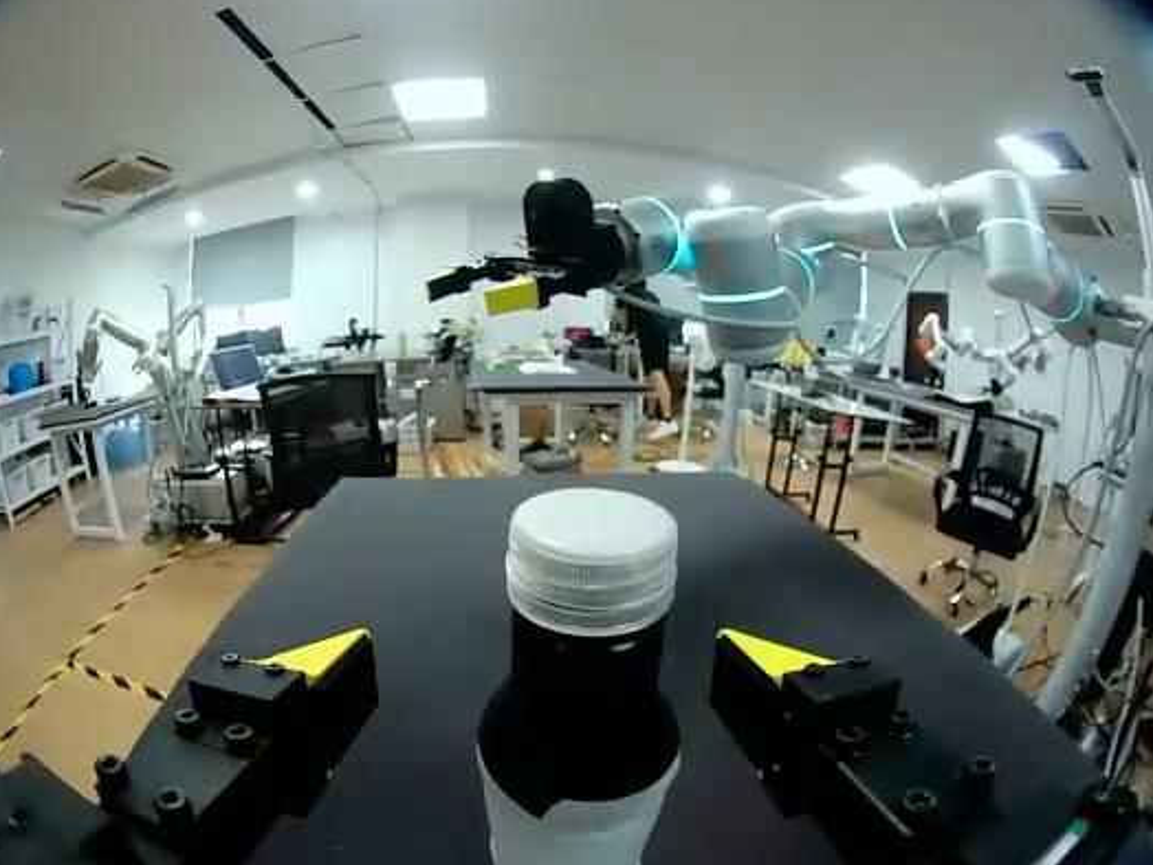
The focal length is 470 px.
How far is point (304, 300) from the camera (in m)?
3.787
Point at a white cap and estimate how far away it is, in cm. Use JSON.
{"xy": [590, 555], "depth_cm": 9.7}
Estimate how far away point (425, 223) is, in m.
3.725
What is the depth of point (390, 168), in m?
3.094
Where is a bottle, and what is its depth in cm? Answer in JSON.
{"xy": [579, 778], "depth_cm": 10.0}
